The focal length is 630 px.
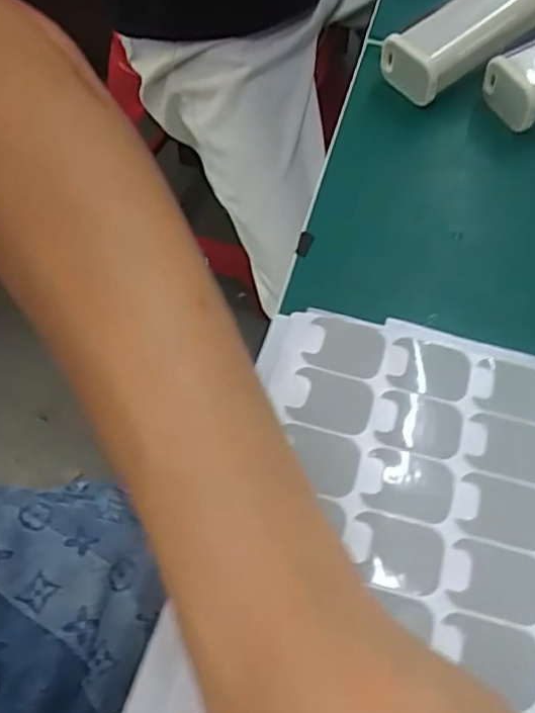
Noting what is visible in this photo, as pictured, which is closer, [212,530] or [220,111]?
[212,530]

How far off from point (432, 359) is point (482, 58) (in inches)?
7.53

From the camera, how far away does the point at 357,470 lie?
0.787ft

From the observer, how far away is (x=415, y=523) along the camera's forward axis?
23.0 cm

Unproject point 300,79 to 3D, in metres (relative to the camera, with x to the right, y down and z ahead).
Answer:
(0.039, -0.316, 0.717)

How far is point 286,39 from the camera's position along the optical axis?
71.8 cm

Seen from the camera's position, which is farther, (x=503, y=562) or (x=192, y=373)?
(x=503, y=562)

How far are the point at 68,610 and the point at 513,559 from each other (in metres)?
0.290

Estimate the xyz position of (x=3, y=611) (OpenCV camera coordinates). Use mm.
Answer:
(-161, 157, 396)

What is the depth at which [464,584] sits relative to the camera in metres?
0.220

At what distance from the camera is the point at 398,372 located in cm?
26.2

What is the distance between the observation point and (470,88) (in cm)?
35.6

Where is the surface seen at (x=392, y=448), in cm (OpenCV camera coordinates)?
(5.0, 3.7, 24.6)

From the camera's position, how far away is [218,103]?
28.15 inches

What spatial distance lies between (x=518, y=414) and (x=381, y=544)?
0.260 ft

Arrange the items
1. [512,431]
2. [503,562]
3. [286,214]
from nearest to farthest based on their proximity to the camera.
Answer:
[503,562]
[512,431]
[286,214]

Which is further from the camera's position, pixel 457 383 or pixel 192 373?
pixel 457 383

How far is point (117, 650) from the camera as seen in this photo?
0.411 meters

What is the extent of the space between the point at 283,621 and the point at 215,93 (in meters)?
0.672

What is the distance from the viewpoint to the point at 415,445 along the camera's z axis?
24.6 cm

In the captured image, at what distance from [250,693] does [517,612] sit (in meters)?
0.124

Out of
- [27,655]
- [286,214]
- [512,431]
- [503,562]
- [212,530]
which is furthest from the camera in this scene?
[286,214]

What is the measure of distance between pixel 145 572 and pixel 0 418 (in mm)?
734
